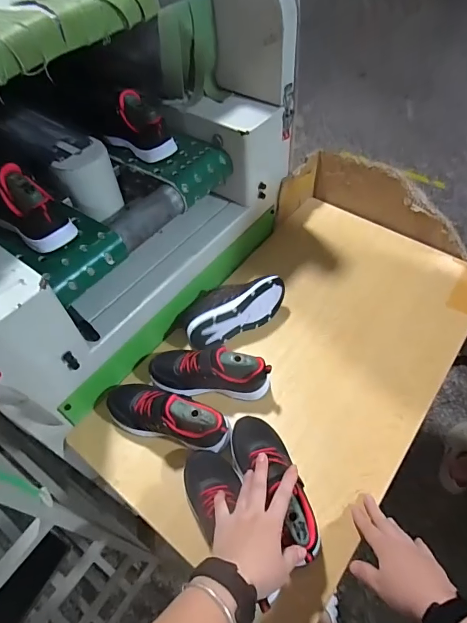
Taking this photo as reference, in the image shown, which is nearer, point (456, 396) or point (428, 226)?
point (428, 226)

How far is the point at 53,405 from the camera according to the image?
2.055 feet

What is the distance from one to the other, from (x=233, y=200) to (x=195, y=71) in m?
0.246

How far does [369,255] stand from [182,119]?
495 mm

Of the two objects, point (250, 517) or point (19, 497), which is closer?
point (19, 497)

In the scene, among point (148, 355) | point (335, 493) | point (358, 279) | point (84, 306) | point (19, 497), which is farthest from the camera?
point (358, 279)

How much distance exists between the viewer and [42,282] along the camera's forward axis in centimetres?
50.7

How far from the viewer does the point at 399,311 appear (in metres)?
0.829

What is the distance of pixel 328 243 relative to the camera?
93.0 centimetres

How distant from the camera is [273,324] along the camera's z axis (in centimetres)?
80.4

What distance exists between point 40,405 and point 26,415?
22mm

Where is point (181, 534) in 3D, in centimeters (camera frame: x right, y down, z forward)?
(-7.8, 33.5, 59.5)

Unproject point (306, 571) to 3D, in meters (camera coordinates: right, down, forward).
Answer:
(0.102, 0.362, 0.553)

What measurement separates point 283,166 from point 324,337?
1.241 ft

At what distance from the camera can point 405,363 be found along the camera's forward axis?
2.505ft

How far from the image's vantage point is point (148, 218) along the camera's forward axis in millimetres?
678

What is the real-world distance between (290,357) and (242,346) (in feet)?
0.313

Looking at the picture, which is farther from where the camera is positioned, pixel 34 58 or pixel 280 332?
pixel 280 332

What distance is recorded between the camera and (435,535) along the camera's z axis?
1.302 metres

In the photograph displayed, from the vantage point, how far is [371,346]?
0.786 m

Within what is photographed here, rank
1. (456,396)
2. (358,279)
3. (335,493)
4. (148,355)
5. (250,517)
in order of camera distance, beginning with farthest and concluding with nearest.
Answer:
1. (456,396)
2. (358,279)
3. (148,355)
4. (335,493)
5. (250,517)

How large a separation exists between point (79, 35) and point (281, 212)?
1.816ft

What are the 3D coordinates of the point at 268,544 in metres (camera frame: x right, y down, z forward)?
(0.041, 0.267, 0.456)
